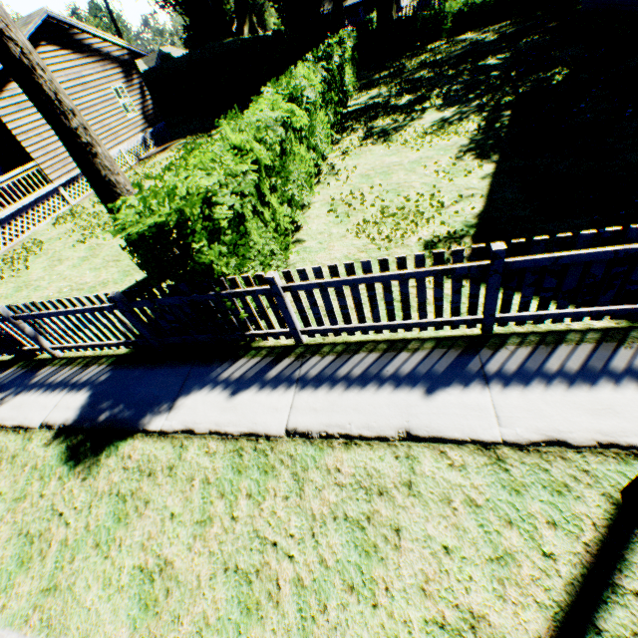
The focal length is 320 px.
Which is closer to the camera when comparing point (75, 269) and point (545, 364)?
point (545, 364)

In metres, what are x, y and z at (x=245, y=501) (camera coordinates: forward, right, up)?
(3.23, -0.74, -1.85)

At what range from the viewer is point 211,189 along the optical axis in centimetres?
393

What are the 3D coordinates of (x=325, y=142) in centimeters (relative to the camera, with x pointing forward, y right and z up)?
(982, 20, 545)

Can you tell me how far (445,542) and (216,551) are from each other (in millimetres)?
2046

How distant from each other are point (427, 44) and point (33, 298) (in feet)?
93.9

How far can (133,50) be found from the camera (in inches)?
744

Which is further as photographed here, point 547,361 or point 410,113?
point 410,113

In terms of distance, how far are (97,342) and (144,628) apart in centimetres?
445

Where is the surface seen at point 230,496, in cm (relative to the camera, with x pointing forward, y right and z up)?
(331, -92, -185)

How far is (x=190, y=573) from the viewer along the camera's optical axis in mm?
2902

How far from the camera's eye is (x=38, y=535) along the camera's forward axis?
140 inches

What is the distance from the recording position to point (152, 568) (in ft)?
9.89

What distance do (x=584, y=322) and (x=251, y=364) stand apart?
14.0 ft

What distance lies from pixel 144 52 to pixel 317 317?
978 inches

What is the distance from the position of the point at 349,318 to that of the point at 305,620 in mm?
3017

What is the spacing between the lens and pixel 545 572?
7.64 feet

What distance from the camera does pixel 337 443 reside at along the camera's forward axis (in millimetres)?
3428

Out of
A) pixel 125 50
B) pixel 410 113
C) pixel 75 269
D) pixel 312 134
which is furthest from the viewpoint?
pixel 125 50

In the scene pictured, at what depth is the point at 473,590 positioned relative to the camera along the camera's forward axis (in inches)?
92.8

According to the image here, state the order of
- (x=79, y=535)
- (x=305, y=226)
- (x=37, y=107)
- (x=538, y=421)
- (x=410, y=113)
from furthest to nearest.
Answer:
1. (x=410, y=113)
2. (x=305, y=226)
3. (x=37, y=107)
4. (x=79, y=535)
5. (x=538, y=421)

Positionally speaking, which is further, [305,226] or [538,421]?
[305,226]

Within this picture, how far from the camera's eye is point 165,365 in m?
5.07
